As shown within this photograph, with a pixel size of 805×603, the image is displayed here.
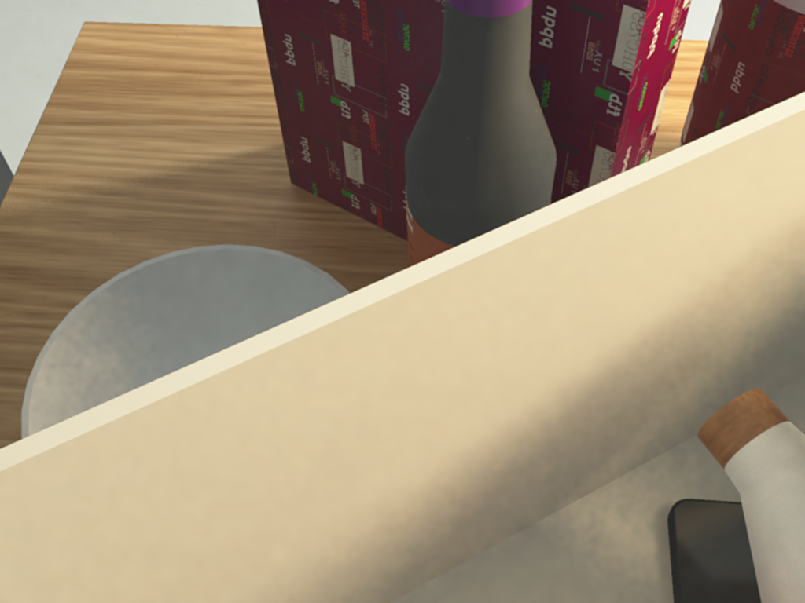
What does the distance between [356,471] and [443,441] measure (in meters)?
0.033

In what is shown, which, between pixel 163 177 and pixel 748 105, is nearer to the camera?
pixel 748 105

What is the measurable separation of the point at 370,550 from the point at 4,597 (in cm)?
13.8

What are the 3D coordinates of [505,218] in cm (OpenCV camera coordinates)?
(3.9, -3.2, 35.2)

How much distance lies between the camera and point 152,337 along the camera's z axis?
1.524 feet

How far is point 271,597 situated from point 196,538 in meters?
0.072

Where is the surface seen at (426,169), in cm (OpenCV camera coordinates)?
(0.9, -5.0, 34.9)

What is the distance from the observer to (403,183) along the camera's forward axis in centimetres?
48.0

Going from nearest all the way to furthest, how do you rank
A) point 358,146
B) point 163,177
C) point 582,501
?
1. point 582,501
2. point 358,146
3. point 163,177

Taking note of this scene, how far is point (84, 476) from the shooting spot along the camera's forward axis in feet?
0.708

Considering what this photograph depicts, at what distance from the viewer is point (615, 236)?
0.257 m

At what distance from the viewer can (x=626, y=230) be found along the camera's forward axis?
0.845 feet

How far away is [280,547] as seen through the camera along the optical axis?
299 millimetres

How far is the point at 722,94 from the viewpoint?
0.442 metres

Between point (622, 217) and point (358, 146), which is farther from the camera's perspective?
point (358, 146)

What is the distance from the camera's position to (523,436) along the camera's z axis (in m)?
0.332

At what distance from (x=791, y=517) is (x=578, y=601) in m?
0.116

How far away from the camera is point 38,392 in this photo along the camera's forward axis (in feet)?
1.371

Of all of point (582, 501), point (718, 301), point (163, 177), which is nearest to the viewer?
point (718, 301)

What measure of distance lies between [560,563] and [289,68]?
27.3cm

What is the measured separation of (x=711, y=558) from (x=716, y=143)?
21.6 centimetres

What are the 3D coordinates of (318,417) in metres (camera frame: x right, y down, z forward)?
(-0.023, 0.031, 0.249)

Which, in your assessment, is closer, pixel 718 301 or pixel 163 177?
pixel 718 301
